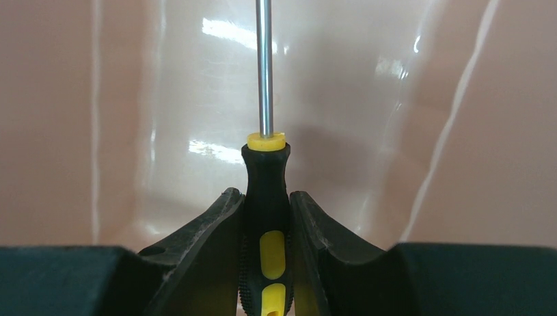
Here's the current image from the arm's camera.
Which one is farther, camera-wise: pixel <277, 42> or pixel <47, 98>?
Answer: Pixel <277, 42>
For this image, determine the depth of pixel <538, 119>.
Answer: 4.1 inches
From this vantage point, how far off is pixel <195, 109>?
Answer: 7.5 inches
